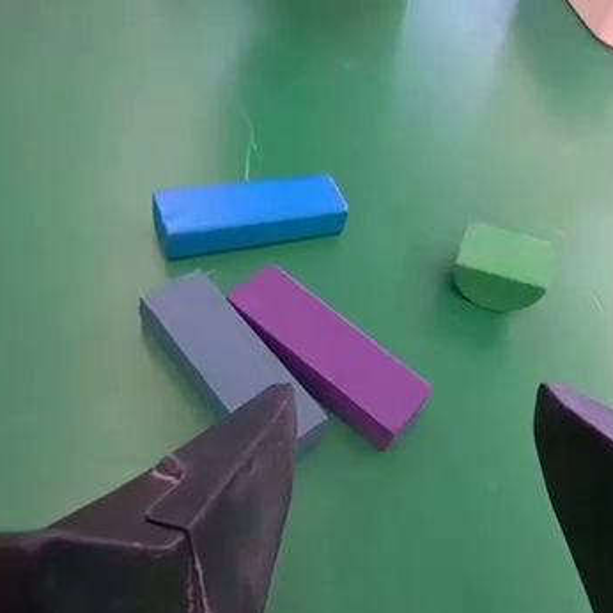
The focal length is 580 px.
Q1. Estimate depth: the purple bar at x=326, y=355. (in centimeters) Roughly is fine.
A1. Around 20 cm.

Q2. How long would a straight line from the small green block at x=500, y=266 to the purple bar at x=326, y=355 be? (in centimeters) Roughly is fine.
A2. I'd say 9 cm.

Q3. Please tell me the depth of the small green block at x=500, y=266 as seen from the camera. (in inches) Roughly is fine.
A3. Around 9 in.

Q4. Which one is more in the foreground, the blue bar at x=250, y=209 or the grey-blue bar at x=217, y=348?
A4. That's the grey-blue bar.

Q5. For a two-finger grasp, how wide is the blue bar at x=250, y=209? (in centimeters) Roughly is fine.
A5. Probably around 3 cm.

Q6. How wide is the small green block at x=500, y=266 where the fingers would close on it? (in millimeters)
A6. Just about 39 mm.

